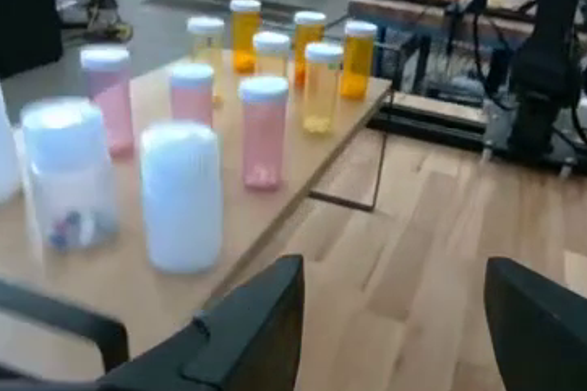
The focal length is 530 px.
If the ribbed white cap at (323, 51) is handed over to where the white bottle at (182, 197) sits, which way does it travel in the image, left or right?
=> Left
Suppose someone pokes the white bottle at (182, 197) so it slides left in the picture; does it go away from the centre or toward the centre of the frame?
=> Away from the centre
